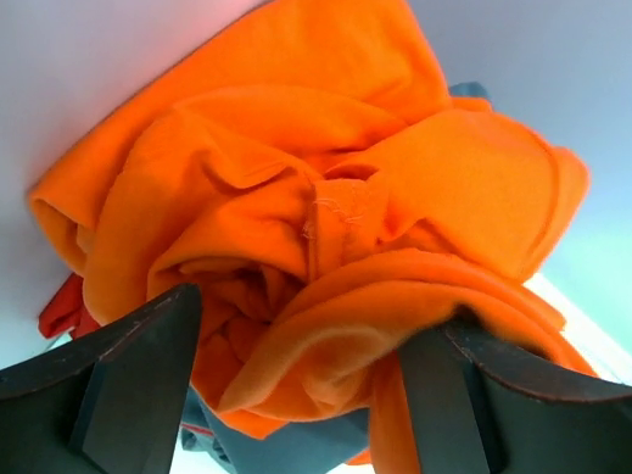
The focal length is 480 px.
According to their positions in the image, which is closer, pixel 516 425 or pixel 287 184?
pixel 516 425

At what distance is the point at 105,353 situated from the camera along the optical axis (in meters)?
0.088

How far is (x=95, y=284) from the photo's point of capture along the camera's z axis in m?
0.156

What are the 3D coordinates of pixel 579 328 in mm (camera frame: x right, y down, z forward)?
(290, 101, 522)

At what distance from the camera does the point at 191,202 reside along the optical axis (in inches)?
5.87

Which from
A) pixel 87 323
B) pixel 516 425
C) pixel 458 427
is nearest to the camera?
pixel 516 425

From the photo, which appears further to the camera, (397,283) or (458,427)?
(397,283)

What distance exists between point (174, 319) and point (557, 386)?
9.2cm

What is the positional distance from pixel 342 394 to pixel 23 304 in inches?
6.96

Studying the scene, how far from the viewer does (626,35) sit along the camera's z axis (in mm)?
280

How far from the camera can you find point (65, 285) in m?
0.270

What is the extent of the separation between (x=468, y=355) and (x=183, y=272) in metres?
0.090

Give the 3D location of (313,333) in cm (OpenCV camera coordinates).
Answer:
(-0.1, 2.3, 11.6)

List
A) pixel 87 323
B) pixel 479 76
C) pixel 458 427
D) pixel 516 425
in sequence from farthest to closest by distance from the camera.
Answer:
1. pixel 479 76
2. pixel 87 323
3. pixel 458 427
4. pixel 516 425

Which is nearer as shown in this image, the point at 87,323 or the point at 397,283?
the point at 397,283

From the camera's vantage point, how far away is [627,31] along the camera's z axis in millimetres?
278

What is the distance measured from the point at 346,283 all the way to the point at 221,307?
0.053 m

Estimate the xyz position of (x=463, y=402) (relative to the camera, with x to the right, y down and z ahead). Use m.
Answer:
(0.026, 0.029, 0.082)

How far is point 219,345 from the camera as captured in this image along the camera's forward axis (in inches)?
6.05

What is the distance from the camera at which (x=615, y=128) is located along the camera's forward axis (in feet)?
1.093

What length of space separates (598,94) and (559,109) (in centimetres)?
3.1

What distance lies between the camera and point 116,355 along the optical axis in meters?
0.089

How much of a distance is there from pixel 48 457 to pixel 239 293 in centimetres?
8.4
